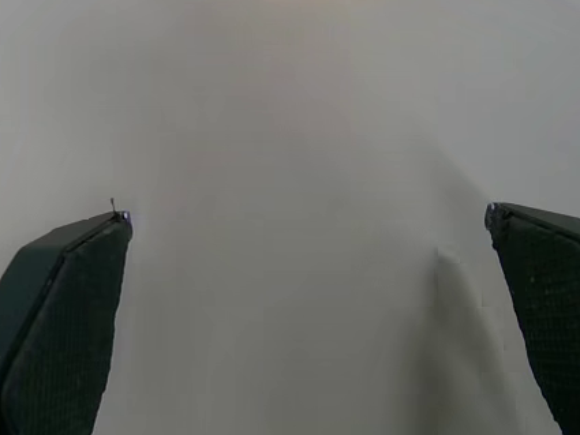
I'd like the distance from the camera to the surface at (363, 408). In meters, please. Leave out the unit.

0.097

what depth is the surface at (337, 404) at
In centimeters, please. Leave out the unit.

9.7

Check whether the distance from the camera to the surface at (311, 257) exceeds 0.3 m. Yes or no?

no

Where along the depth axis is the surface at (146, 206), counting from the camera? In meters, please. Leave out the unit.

0.109

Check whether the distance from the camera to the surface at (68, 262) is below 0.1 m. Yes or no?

yes

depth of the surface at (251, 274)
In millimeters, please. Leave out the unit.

105

